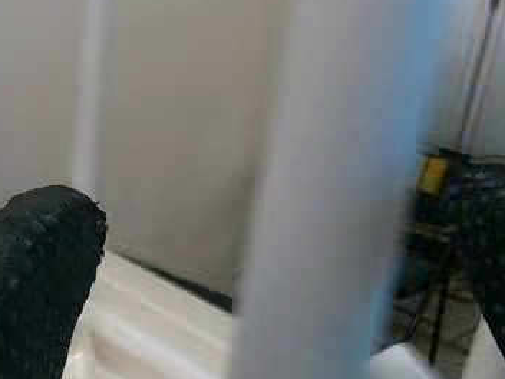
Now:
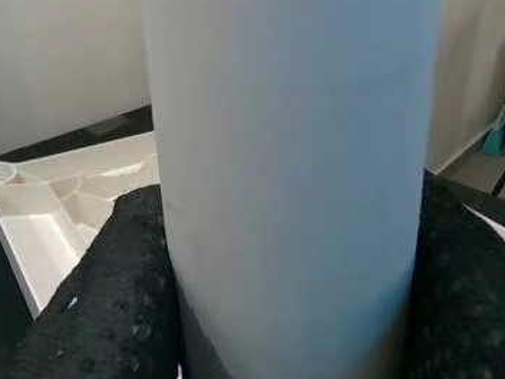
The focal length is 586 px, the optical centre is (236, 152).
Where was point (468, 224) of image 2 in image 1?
on the gripper
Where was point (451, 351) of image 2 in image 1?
on the gripper
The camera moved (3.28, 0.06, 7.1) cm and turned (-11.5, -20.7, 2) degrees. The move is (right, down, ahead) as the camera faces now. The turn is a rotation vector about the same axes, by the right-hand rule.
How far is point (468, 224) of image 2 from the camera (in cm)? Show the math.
Match in image 1: it moves with the camera, so can't triangulate
Depth ≈ 7.2 cm
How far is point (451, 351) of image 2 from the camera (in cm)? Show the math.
Match in image 1: it moves with the camera, so can't triangulate
Depth ≈ 6.2 cm
